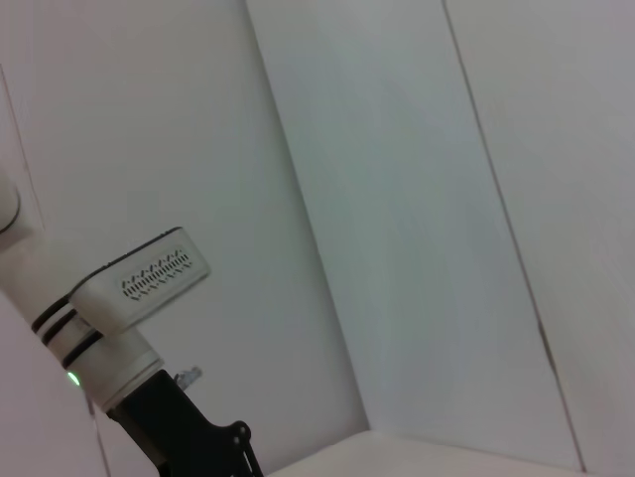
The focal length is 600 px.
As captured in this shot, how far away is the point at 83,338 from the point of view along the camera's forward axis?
41.1cm

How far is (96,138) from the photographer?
841mm

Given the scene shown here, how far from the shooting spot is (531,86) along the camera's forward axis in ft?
1.75

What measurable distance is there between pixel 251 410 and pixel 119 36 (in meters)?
0.57

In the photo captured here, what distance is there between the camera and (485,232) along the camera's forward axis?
2.028 feet

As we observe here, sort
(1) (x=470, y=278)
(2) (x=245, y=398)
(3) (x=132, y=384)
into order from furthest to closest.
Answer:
(2) (x=245, y=398) → (1) (x=470, y=278) → (3) (x=132, y=384)

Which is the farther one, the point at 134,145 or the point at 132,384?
the point at 134,145

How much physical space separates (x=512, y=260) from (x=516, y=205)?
57mm

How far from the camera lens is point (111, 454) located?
0.79 meters

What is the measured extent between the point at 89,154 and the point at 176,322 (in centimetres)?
26.0

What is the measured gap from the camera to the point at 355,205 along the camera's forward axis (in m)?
0.82

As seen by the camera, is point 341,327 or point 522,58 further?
point 341,327

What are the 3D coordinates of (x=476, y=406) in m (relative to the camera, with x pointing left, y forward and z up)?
(-0.173, 0.686, -0.189)

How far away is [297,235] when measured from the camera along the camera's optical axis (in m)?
0.95

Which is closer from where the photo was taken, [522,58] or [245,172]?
[522,58]

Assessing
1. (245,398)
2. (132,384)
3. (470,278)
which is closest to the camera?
(132,384)

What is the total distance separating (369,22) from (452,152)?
19.9 centimetres

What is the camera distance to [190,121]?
0.90 meters

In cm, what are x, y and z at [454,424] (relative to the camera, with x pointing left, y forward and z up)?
(-15.7, 72.8, -22.2)

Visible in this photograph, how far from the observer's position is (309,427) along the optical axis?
2.959 feet

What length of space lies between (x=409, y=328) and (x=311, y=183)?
0.28m

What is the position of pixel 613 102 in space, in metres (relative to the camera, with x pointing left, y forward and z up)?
(-0.225, 0.472, 0.107)

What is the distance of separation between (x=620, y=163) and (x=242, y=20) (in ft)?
2.22
